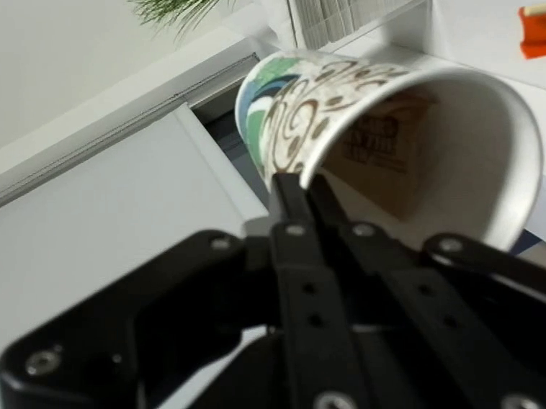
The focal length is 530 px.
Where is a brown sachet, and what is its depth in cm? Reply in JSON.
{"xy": [372, 159], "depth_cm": 23.1}
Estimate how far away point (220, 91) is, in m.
1.25
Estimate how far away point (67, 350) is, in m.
0.09
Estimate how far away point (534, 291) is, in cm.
10.4
